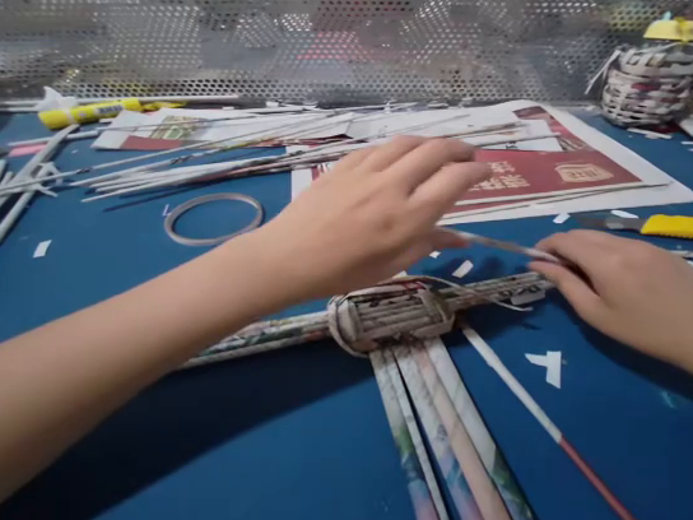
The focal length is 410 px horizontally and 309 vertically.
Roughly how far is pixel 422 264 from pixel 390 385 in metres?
0.12

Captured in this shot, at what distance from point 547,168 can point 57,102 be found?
69.7 cm

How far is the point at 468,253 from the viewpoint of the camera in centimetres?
35.1

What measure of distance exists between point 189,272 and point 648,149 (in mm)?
562

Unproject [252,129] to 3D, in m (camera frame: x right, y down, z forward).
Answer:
(-0.128, -0.229, 0.529)

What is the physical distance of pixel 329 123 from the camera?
528 millimetres

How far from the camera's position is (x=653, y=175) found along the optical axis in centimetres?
41.1

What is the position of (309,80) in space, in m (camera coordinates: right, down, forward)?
(-0.070, -0.412, 0.658)

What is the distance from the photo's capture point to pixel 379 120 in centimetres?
53.4

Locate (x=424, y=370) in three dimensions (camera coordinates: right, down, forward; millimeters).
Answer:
(48, 83, 271)

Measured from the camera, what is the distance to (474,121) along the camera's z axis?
0.52 m

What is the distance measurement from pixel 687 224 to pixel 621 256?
8.60 inches

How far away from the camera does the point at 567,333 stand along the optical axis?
288mm

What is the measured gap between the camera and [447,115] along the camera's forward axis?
1.808 ft

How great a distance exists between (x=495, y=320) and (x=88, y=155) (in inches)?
20.61

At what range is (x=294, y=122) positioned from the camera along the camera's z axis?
535 mm

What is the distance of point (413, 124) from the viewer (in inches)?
20.95
